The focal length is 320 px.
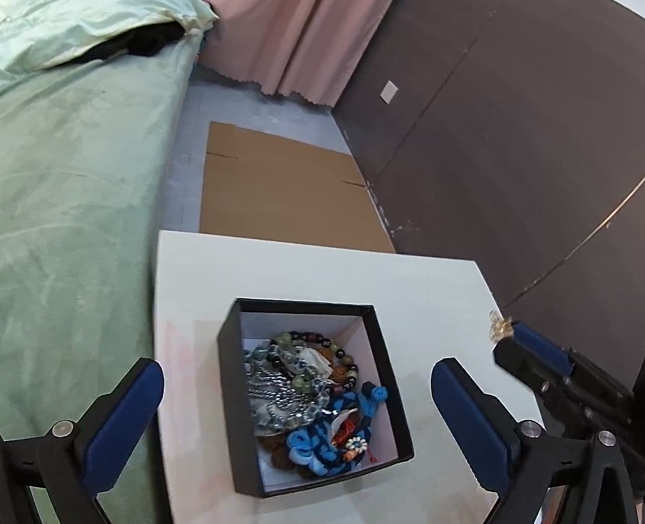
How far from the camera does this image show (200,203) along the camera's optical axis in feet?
2.866

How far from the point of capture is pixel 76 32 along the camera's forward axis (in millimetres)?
311

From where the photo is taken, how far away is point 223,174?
39.22 inches

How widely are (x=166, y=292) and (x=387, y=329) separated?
203mm

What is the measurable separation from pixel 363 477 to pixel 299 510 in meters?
0.057

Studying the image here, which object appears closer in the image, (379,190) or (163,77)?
(163,77)

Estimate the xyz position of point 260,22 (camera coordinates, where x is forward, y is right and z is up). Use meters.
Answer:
(1.108, -0.251, 1.070)

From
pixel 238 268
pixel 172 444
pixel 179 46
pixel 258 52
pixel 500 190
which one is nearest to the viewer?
pixel 172 444

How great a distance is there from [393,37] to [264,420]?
158.7cm

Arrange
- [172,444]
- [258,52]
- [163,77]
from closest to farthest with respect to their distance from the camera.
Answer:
[172,444] → [163,77] → [258,52]

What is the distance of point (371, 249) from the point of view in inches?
42.61

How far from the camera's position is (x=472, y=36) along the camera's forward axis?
816 millimetres

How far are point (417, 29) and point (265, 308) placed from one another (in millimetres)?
1415

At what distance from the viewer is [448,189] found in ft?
3.091

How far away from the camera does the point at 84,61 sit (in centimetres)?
34.5

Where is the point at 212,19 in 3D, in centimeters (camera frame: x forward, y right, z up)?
(55.8, -24.3, 57.2)

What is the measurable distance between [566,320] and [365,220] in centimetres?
78.3

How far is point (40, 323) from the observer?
15.4cm

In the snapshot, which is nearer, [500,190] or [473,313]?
[473,313]

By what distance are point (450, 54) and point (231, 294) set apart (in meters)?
1.161

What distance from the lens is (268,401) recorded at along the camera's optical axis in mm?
188

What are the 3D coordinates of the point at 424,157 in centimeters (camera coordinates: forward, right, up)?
(104.4, 36.5, 36.5)

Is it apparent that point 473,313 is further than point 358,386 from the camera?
Yes
